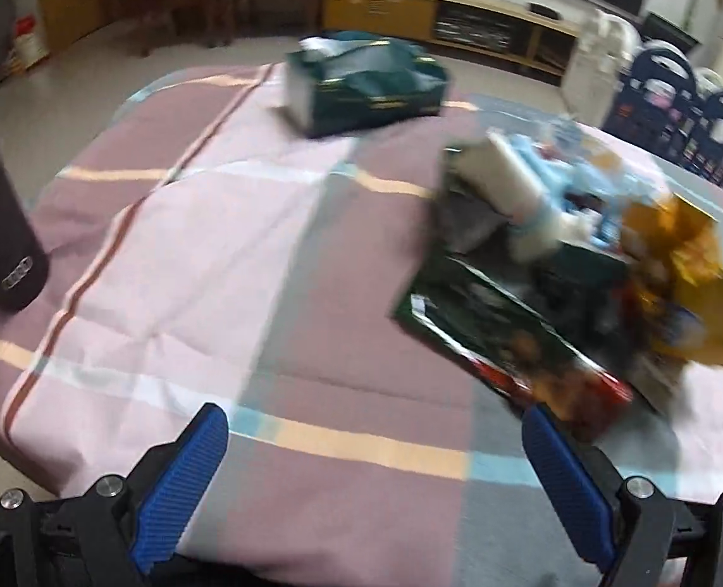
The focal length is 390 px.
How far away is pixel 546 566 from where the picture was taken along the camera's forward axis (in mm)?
143

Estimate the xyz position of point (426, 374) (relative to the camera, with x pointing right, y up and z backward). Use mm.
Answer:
(36, -45, -210)

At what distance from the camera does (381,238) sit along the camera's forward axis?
0.270 m

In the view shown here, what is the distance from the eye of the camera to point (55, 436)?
160 mm

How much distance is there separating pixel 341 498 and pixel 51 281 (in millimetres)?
264

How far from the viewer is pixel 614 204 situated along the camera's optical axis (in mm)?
271

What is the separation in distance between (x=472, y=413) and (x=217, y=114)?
1.279 ft

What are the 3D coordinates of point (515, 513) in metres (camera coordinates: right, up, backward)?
(0.077, -0.111, -0.162)

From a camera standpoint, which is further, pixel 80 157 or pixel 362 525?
pixel 80 157

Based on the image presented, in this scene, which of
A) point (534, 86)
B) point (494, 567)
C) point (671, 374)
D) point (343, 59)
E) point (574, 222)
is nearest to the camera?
point (494, 567)

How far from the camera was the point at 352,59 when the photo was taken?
0.324 meters

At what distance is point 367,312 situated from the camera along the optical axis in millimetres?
233

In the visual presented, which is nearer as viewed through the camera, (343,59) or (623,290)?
(623,290)

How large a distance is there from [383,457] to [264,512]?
6.4cm

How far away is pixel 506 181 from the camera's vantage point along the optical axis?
22.1cm

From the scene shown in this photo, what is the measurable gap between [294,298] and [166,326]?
8.2 centimetres

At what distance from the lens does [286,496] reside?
163 millimetres

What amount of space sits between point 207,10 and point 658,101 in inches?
94.86

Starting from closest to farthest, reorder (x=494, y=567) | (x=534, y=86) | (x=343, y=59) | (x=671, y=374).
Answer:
(x=494, y=567) < (x=671, y=374) < (x=343, y=59) < (x=534, y=86)

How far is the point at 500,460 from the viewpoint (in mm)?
181

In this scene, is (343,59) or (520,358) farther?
(343,59)

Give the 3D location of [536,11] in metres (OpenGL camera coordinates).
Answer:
(1.036, 1.709, -1.709)

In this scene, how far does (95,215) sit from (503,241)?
1.110 feet
